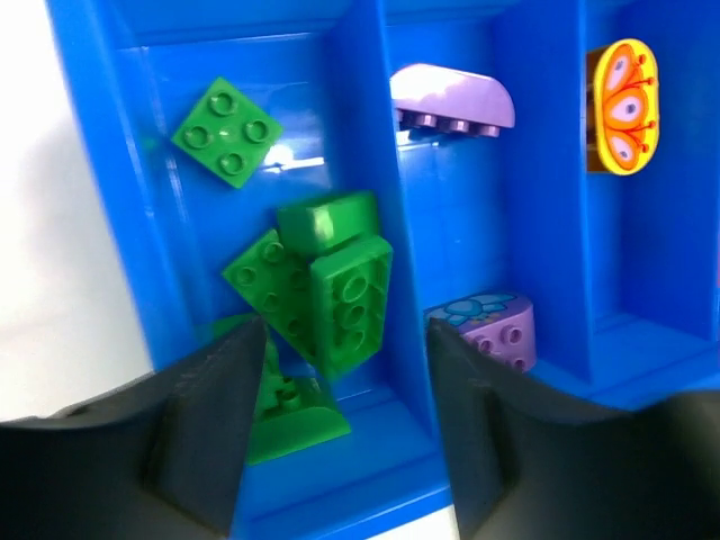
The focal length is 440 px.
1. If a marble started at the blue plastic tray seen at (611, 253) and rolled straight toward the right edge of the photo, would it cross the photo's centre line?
No.
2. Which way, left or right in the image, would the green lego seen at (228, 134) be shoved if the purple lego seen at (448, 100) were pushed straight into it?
Left.
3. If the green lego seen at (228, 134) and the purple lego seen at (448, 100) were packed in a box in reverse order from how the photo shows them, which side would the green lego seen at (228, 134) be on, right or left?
Right.
